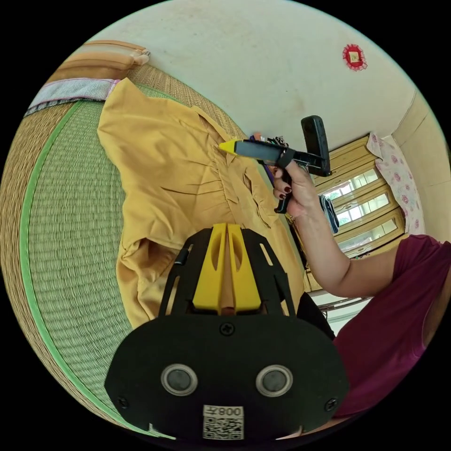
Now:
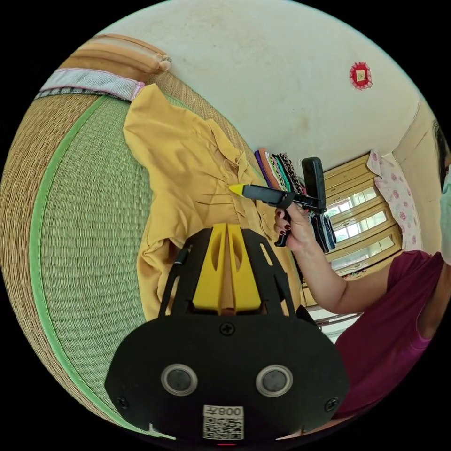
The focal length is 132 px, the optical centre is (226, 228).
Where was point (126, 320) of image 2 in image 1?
[112, 326]
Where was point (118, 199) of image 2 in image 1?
[93, 204]
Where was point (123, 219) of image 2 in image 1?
[100, 224]
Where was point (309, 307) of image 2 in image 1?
[313, 291]
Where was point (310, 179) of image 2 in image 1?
moved
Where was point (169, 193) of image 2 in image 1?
[140, 191]
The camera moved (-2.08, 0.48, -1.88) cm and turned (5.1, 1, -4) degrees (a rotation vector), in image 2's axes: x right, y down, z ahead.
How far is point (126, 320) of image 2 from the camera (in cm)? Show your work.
In image 1: (112, 326)
Lens distortion: too large to triangulate
Depth ~ 8.0 cm
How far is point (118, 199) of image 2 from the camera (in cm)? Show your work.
In image 1: (93, 204)
Lens distortion: too large to triangulate
Depth ~ 11.1 cm
